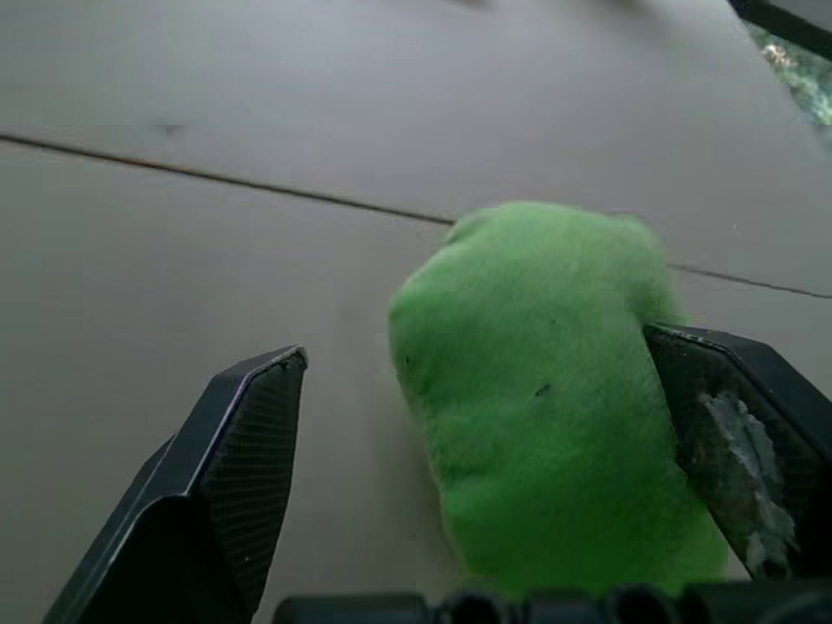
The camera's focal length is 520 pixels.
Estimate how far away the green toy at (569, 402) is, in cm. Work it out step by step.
Real size ≈ 4.6 cm
Edges: (422, 433), (660, 383)
Size in the image = √((660 − 422)² + (433 − 383)²) = 243 px
Distance = focal length × real size ÷ size in the image = 520 × 4.6 ÷ 243 = 9.8 cm
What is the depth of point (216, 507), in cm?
6.3
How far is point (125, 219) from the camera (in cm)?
14.2
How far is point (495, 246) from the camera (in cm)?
11.0
